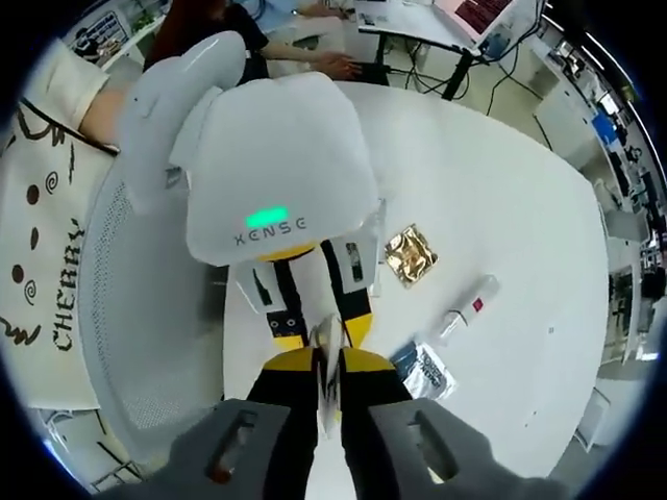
(1) Where in the image can you see the red label?
Solution: (478, 304)
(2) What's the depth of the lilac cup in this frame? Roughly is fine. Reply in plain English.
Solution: There isn't a lilac cup in this view.
(3) How far back from the lens is the gold sachet? Roughly is fine. Reply in plain English.
Solution: Roughly 28 centimetres.
